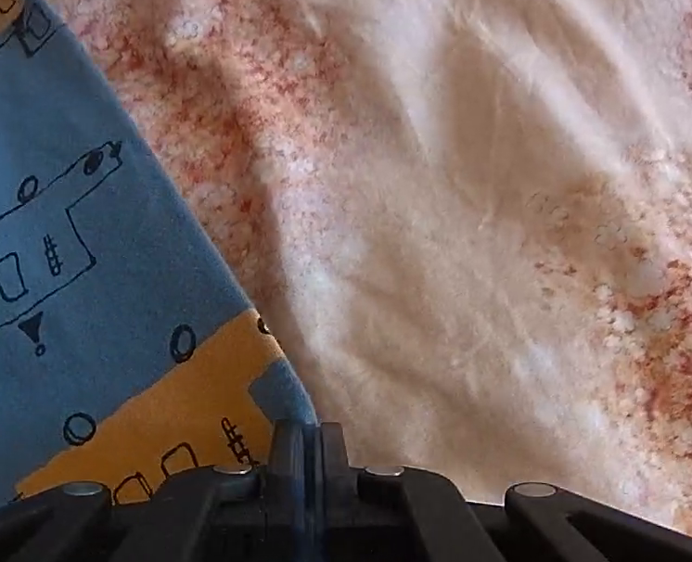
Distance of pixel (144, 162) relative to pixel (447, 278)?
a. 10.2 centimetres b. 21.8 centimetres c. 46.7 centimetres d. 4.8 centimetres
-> a
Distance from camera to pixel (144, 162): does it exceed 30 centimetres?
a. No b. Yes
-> a
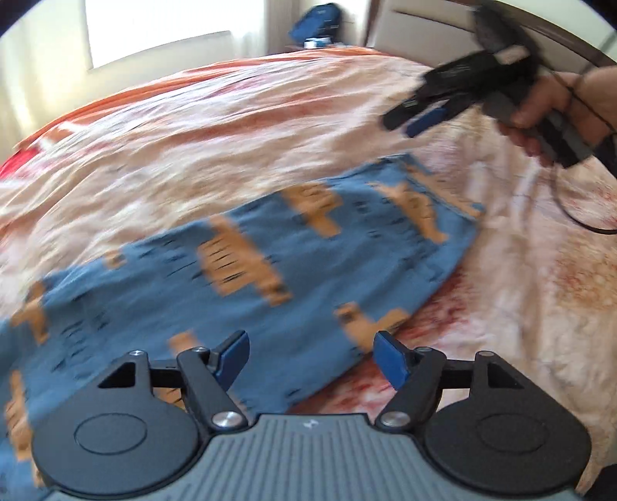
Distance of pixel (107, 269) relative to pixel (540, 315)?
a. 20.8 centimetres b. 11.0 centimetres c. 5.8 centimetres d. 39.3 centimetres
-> d
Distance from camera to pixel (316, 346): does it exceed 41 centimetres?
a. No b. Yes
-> a
